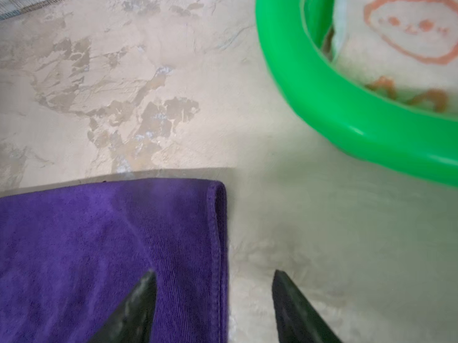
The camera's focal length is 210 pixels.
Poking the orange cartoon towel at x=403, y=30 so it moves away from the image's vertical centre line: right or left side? left
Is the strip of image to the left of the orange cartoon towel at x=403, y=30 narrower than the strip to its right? no
